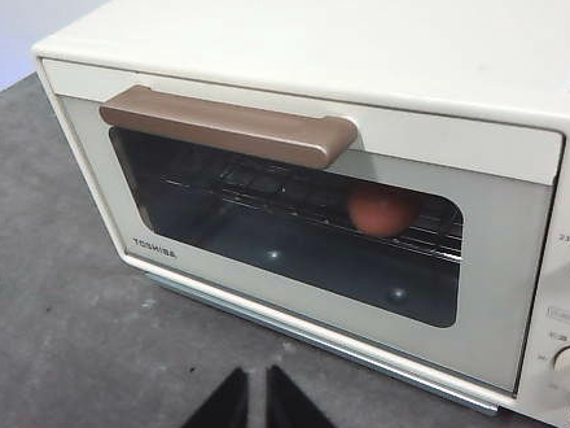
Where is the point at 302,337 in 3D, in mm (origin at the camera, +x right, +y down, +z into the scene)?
(12, 82, 385)

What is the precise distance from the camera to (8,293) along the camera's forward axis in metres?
0.48

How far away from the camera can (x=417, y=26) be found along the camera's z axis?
0.28 metres

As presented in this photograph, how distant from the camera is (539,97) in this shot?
0.22 metres

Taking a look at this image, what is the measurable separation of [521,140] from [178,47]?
0.586 feet

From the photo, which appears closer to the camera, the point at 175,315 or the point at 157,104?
the point at 157,104

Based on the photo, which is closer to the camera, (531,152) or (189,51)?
(531,152)

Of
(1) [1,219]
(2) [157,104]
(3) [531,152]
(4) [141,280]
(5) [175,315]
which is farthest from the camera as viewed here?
(1) [1,219]

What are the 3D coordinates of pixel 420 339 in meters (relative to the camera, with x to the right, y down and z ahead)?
(0.075, 0.069, 0.325)

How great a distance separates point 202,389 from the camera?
0.38m

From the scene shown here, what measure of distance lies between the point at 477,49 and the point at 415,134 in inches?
1.90

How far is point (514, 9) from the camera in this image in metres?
0.28

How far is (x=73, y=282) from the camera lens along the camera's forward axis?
0.48 metres

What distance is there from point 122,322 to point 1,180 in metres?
0.29

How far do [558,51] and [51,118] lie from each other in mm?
637

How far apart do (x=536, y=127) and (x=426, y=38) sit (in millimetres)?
78

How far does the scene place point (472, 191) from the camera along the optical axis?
24.7 cm

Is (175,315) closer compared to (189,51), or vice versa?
(189,51)

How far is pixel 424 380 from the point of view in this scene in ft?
1.12

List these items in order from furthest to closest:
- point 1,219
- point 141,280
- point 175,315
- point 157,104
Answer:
point 1,219
point 141,280
point 175,315
point 157,104

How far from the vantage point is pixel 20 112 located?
0.76 meters

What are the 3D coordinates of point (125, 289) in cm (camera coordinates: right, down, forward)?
(-13.0, 6.2, 46.7)

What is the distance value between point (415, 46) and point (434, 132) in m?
0.05
